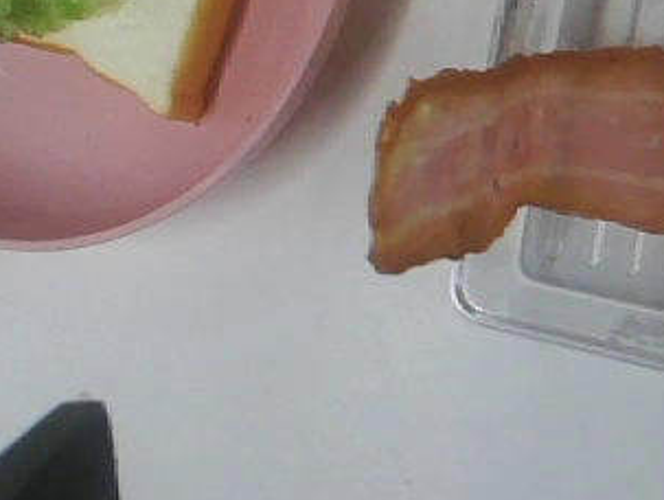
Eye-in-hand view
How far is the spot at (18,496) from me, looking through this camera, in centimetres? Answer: About 9.7 centimetres.
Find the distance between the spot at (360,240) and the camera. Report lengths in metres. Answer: About 0.321 metres.
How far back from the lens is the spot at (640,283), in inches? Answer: About 11.6 inches.
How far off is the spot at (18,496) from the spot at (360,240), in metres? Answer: About 0.228 metres.
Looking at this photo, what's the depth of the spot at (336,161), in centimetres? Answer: About 32.3 centimetres.
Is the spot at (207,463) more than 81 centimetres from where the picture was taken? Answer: No.
